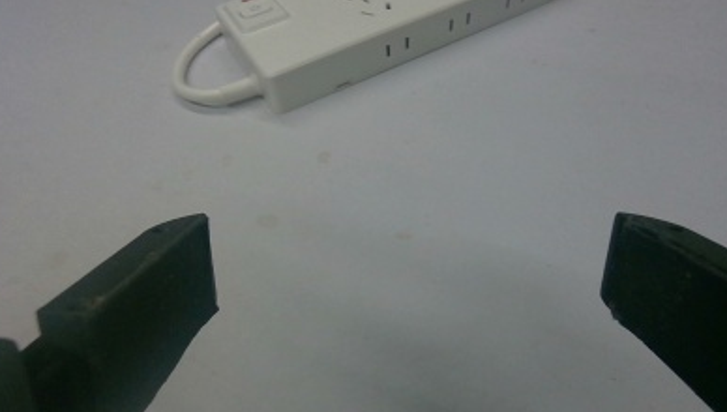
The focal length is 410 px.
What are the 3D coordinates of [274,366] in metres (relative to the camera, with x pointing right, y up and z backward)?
(-0.030, -0.055, -0.139)

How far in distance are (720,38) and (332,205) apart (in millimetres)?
248

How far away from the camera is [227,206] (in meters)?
0.18

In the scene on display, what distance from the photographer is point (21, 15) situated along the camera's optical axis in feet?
1.00

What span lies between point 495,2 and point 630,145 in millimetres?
117

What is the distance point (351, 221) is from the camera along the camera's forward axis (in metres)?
0.17

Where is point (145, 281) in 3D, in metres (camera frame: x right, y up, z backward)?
(-0.037, -0.013, -0.069)

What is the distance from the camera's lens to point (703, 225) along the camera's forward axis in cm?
16.2

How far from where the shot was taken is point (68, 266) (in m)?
0.17

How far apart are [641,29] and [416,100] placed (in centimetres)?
15.1

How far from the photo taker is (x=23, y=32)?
0.29 metres

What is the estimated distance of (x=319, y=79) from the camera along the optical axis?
8.42 inches

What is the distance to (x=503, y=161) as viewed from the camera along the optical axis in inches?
7.38

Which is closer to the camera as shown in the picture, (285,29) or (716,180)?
(716,180)

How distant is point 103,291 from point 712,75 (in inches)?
11.24

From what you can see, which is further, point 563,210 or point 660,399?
point 563,210

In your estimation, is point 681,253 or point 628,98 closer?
point 681,253

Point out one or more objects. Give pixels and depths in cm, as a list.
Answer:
- white power strip (385,25): 21.7 cm
